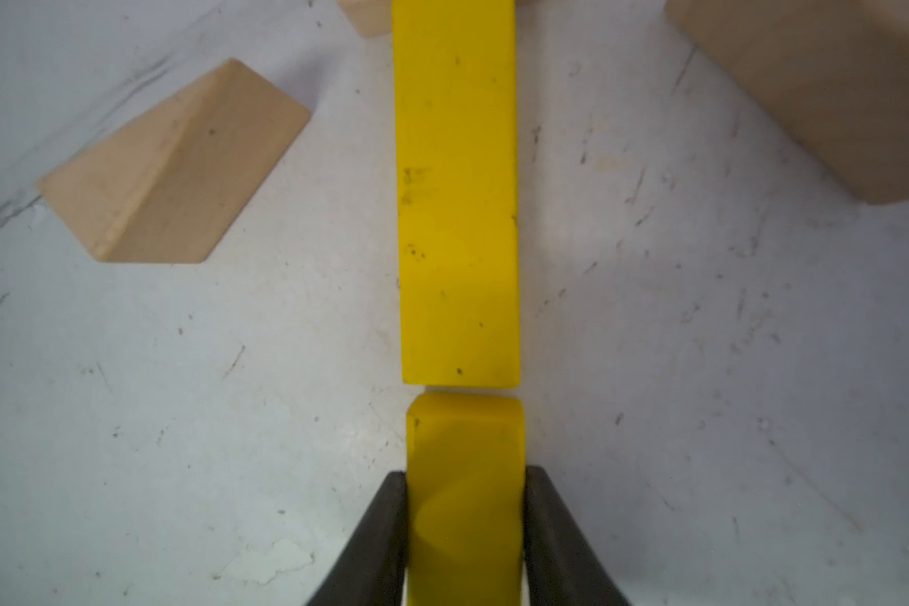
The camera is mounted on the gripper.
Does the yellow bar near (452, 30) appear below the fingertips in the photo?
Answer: no
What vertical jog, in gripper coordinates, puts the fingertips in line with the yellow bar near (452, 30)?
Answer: 10.3 cm up
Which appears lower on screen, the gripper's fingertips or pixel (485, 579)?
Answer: pixel (485, 579)
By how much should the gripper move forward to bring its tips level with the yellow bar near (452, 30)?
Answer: 3.5 cm
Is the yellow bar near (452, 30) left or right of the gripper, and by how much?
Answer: 0.3 cm left
